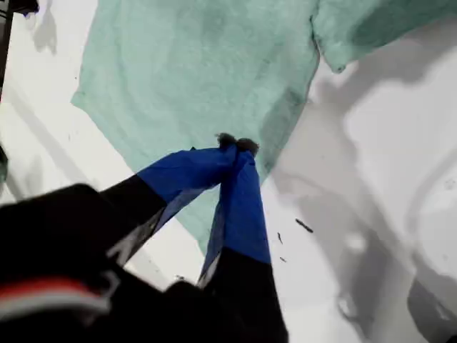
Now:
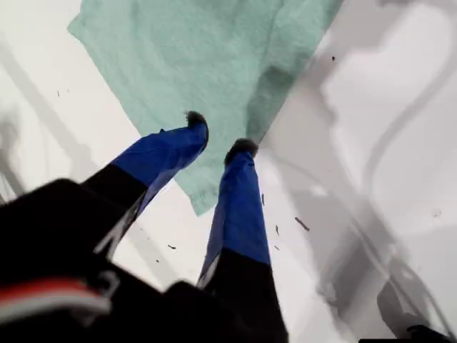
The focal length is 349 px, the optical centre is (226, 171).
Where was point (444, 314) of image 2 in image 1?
out of view
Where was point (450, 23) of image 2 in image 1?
out of view
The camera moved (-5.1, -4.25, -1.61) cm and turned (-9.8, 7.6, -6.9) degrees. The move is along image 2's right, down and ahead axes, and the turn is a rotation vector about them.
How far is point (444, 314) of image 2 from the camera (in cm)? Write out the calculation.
Same point in image 1: out of view, so can't triangulate
Estimated depth ~ 26.4 cm
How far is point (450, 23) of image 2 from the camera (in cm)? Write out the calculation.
Same point in image 1: out of view, so can't triangulate
Estimated depth ~ 22.6 cm
